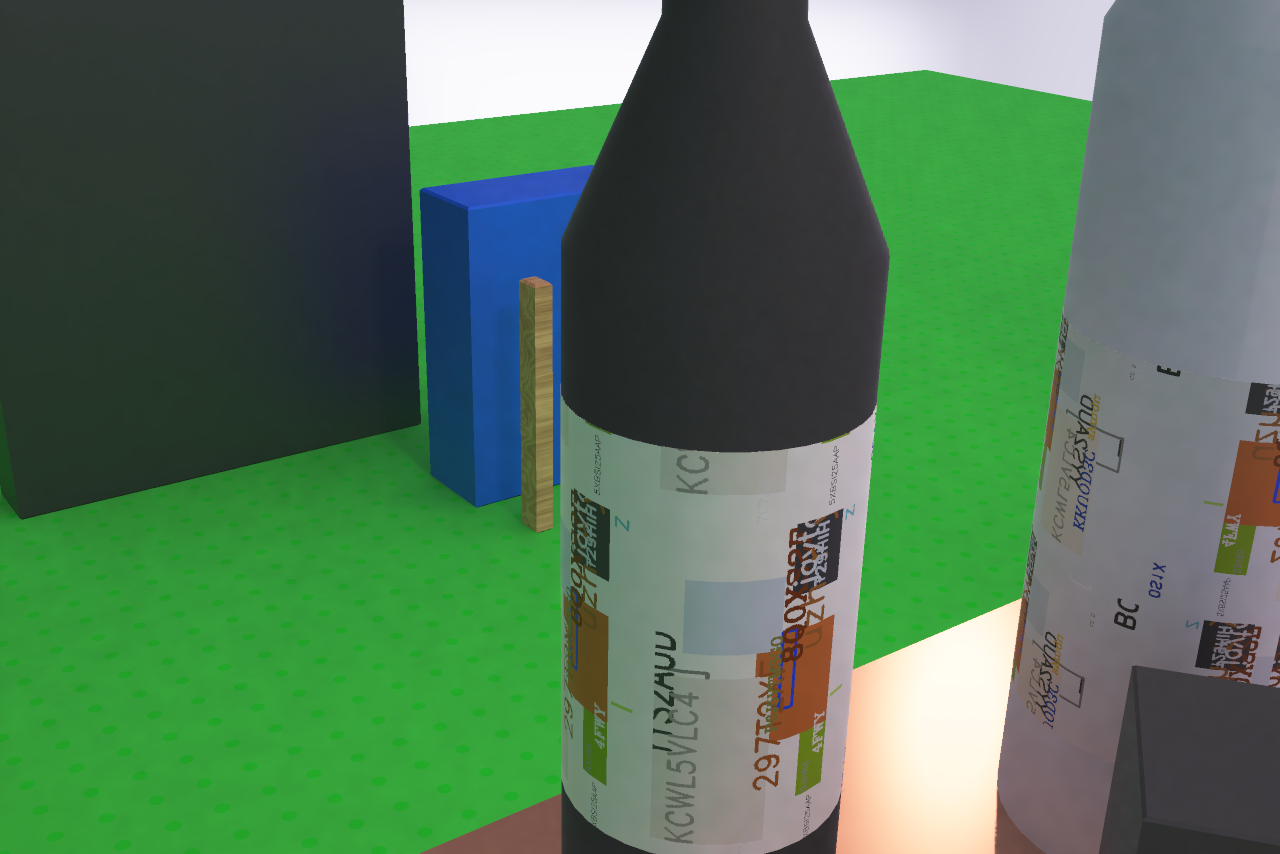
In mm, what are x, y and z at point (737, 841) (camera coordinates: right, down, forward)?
(24, 102, 353)

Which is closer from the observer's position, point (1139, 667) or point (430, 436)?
point (1139, 667)

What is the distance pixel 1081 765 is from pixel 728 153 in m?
0.212

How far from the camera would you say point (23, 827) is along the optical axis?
1551 millimetres

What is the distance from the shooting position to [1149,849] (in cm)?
29.0

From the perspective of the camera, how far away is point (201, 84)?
2.167m

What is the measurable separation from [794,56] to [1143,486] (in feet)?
0.485

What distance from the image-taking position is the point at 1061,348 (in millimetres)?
390

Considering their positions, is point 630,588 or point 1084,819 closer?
point 630,588

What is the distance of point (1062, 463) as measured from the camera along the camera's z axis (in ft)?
1.278

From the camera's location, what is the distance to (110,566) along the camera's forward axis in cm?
209.2

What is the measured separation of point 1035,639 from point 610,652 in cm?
13.9

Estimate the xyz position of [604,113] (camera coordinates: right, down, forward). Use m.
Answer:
(-0.134, -1.186, 5.437)

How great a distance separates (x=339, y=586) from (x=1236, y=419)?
1812 mm

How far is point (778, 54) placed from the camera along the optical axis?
0.301 m

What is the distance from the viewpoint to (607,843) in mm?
364

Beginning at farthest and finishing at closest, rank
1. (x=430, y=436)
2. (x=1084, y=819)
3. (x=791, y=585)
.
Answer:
1. (x=430, y=436)
2. (x=1084, y=819)
3. (x=791, y=585)

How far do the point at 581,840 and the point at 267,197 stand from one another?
2.054 meters

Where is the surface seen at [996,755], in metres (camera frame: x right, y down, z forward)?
(0.115, 0.106, 0.465)

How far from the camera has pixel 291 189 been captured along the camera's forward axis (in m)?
2.307

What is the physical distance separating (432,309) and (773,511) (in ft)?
6.517

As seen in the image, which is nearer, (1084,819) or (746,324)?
(746,324)

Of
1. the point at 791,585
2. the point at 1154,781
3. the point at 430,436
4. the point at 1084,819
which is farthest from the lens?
the point at 430,436
